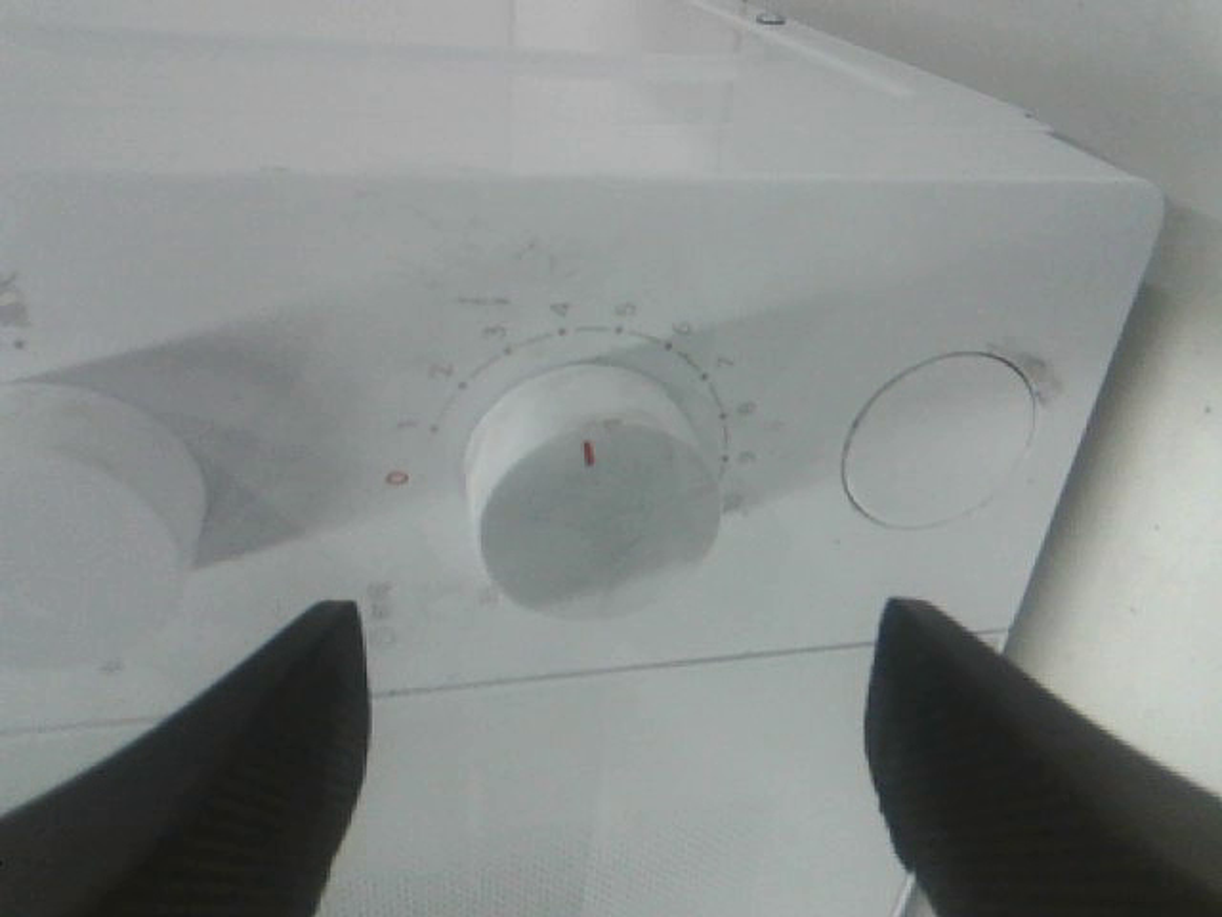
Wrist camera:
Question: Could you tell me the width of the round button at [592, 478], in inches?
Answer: 1.4 in

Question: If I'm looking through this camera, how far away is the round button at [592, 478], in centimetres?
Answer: 13.3 cm

